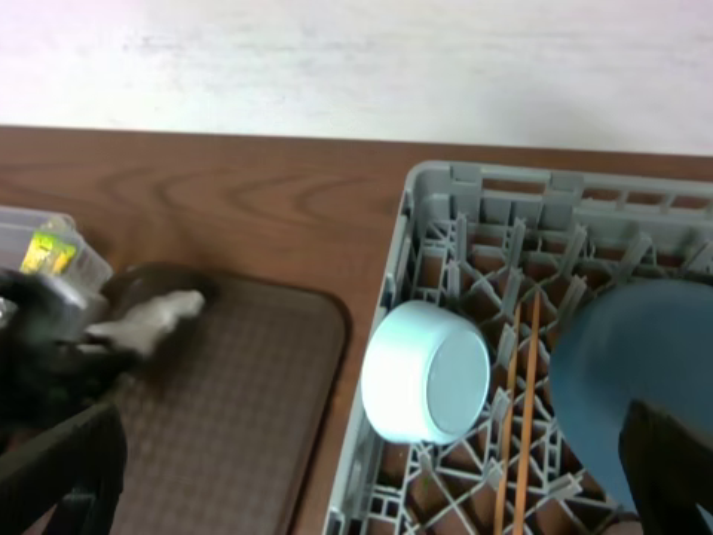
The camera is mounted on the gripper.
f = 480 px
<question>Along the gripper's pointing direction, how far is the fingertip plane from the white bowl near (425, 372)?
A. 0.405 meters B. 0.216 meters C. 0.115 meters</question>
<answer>B.</answer>
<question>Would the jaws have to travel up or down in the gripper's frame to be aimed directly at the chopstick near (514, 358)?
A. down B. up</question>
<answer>A.</answer>
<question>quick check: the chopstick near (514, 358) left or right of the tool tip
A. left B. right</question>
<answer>B.</answer>
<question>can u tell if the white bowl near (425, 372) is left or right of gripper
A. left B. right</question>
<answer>B.</answer>
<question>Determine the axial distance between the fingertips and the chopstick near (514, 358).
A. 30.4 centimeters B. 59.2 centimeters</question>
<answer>A.</answer>
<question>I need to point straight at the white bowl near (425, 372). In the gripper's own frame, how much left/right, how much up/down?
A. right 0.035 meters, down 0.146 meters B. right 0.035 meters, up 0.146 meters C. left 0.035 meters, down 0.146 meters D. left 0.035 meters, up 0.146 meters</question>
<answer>A.</answer>
